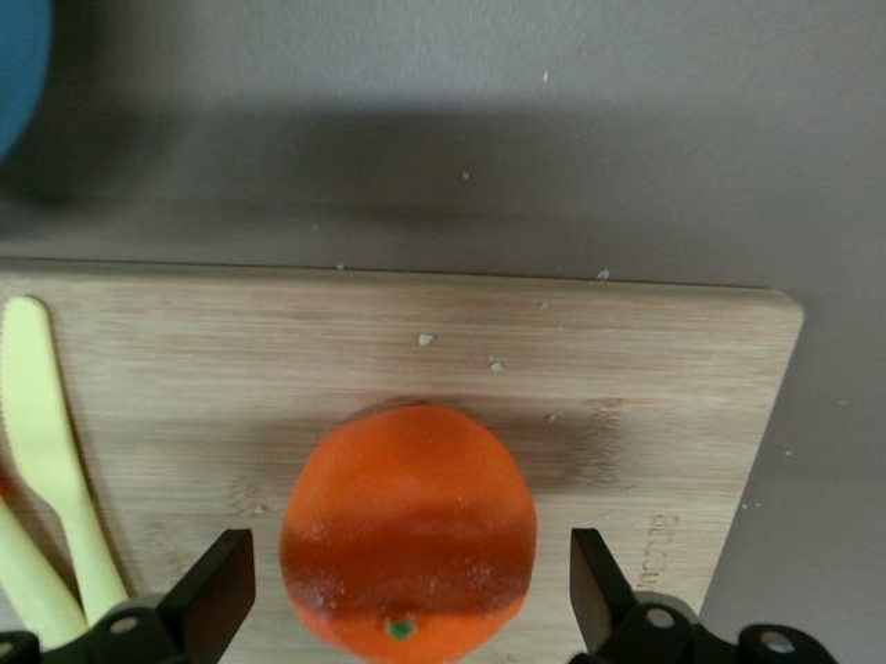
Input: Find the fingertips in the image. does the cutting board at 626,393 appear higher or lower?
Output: The cutting board at 626,393 is higher in the image.
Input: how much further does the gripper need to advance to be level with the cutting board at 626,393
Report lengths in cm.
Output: Something like 1.3 centimeters.
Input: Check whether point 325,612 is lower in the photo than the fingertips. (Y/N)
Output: Y.
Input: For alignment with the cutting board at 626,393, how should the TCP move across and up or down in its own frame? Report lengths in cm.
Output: Move 6.8 centimeters right and 4.3 centimeters up.
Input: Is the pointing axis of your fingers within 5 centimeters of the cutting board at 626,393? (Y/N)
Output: N
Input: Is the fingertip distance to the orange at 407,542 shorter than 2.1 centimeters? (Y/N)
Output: N
